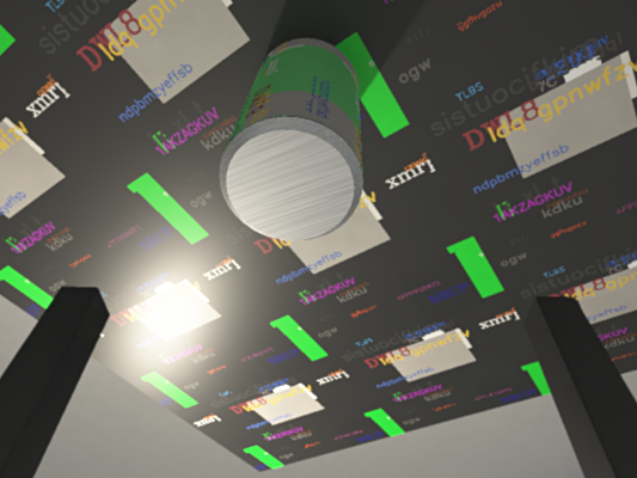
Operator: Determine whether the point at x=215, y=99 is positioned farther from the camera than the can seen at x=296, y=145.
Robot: yes
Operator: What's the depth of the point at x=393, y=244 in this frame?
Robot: 38.3 centimeters, roughly.
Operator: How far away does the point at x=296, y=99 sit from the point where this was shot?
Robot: It's about 20.7 centimeters away.
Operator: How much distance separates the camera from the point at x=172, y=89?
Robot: Close to 31.0 centimeters.
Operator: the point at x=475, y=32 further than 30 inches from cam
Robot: no
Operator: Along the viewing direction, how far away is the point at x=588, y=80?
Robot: About 29.4 centimeters.
